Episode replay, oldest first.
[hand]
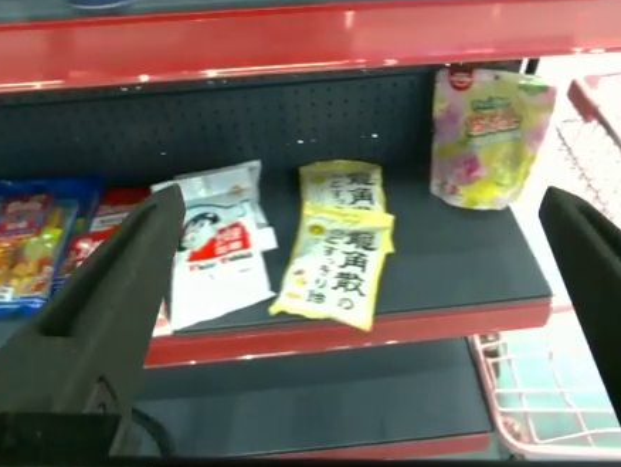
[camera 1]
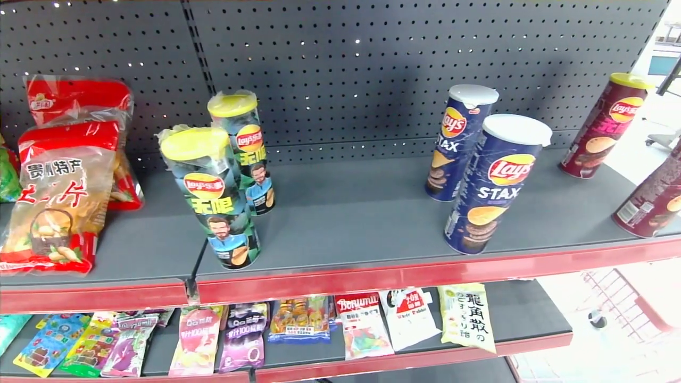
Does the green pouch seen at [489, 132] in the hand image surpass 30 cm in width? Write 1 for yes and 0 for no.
0

